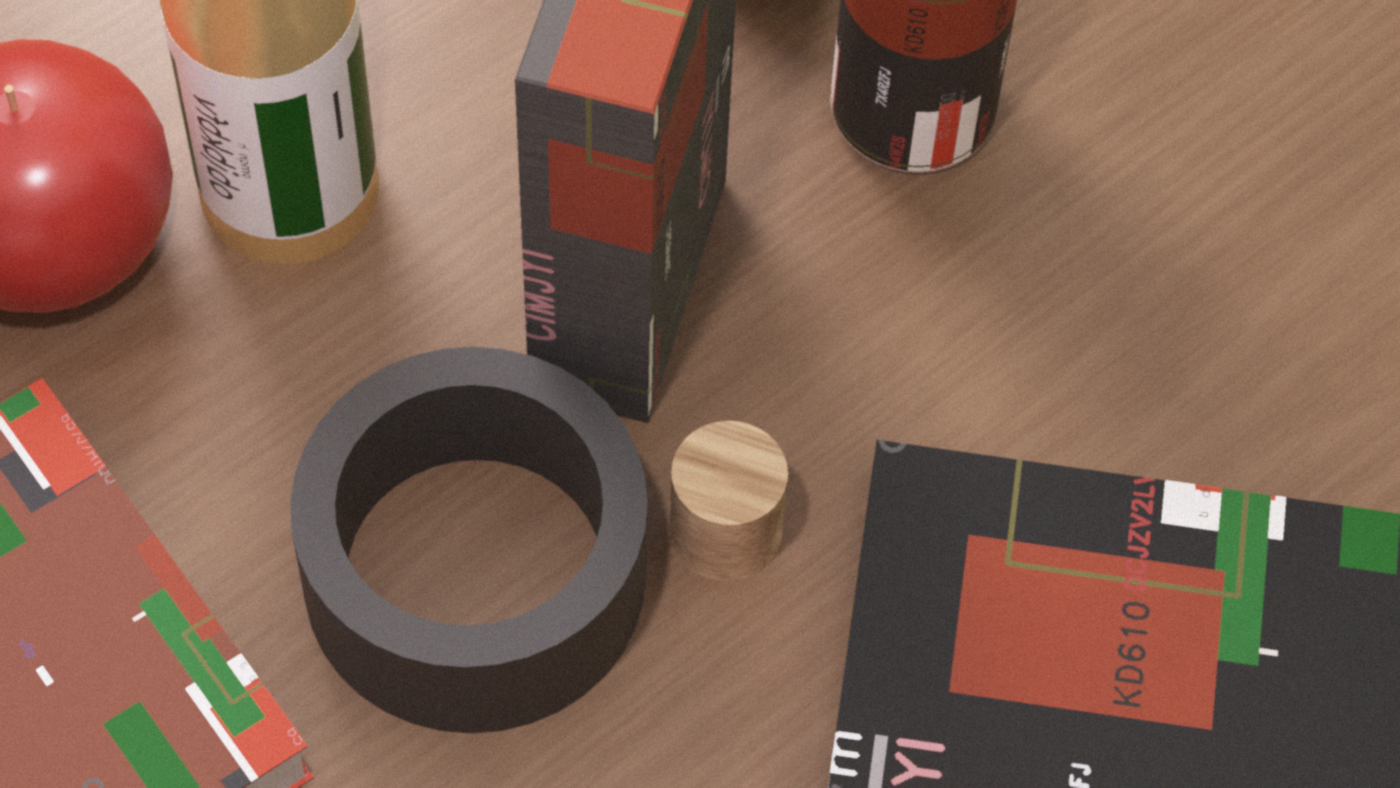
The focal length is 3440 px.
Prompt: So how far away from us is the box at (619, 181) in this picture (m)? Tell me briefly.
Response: 0.924 meters from the camera.

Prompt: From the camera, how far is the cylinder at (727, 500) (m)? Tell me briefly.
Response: Roughly 0.989 meters.

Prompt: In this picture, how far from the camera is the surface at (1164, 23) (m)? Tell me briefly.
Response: Roughly 1.116 meters from the viewpoint.

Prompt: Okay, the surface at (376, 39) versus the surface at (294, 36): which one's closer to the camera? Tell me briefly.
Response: The surface at (294, 36), it seems.

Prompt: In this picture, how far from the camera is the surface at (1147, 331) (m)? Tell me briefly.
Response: Somewhere near 1.062 meters.

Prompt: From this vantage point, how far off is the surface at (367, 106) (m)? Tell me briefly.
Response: Looks like 1.033 meters.

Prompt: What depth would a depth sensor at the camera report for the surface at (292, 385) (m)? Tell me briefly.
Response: 1.047 meters, roughly.

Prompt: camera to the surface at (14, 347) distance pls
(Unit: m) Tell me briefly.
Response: Around 1.051 meters.

